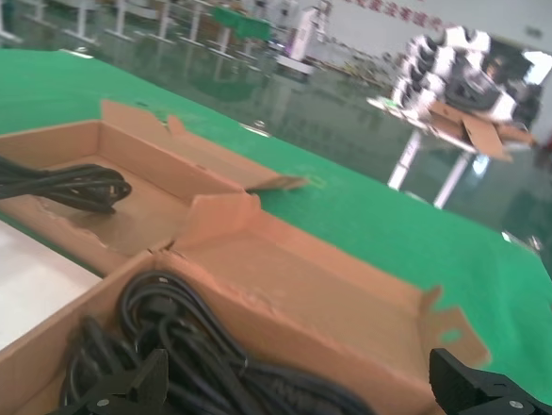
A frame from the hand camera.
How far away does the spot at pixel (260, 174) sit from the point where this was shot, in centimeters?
Depth: 62.7 centimeters.
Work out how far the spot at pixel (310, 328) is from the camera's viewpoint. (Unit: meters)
Close to 0.273 meters.
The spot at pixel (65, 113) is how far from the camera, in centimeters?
About 61.5 centimeters from the camera.
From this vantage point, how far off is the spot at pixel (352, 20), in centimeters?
Depth: 541.2 centimeters.
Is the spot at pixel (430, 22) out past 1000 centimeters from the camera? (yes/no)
no
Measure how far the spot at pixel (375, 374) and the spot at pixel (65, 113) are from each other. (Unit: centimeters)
About 61.7 centimeters, straight-line.
